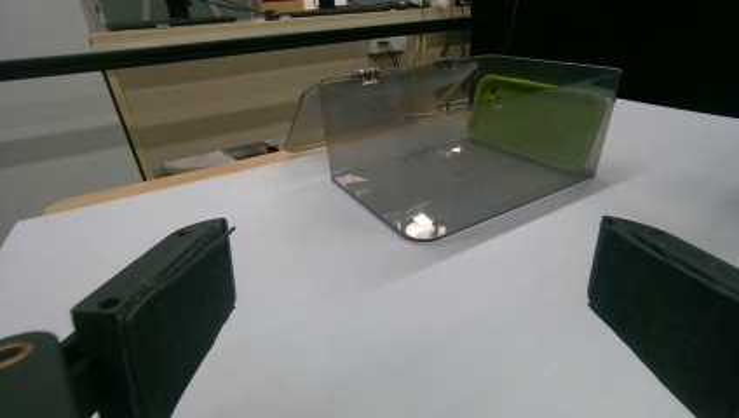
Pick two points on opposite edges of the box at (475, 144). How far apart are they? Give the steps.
True size ≈ 25.3 cm
Edges: (330, 162), (605, 129)
Size in pixels = √((605 - 330)² + (162 - 129)²) = 277 px
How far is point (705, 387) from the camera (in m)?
0.063
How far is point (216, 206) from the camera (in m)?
0.359
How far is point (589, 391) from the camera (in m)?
0.172
